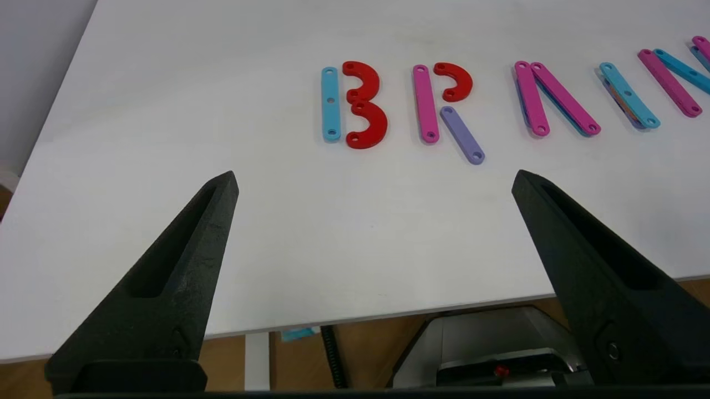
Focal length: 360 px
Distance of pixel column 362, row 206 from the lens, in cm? The depth is 36.4 cm.
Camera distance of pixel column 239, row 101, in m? Its depth is about 0.434 m.
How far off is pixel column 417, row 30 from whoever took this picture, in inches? Estimated at 20.3 in.
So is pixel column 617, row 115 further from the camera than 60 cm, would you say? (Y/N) N
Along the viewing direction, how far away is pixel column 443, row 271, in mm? Roughly 330 mm.
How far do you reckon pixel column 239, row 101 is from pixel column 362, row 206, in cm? It's about 20.6 cm.
